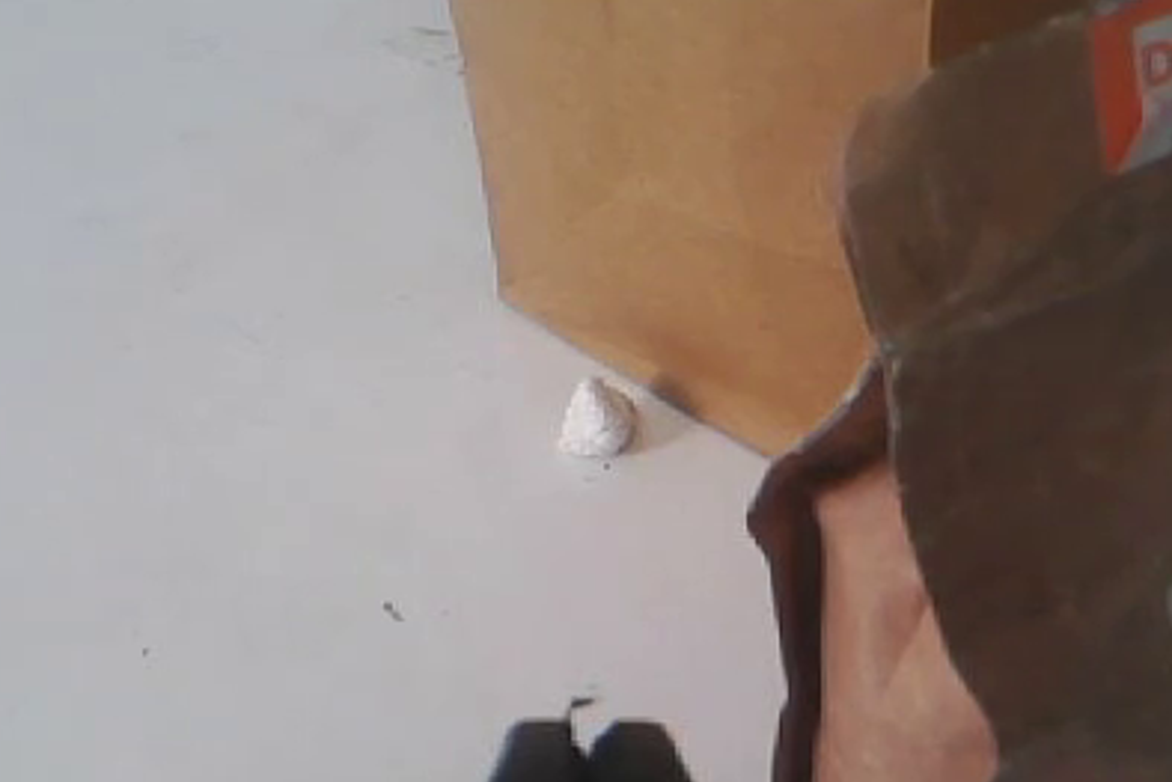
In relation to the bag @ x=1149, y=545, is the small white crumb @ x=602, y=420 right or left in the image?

left

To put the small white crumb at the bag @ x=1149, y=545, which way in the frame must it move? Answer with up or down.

down

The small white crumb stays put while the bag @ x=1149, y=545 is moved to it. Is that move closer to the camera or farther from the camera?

farther

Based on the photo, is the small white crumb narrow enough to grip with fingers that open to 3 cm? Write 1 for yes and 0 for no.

1

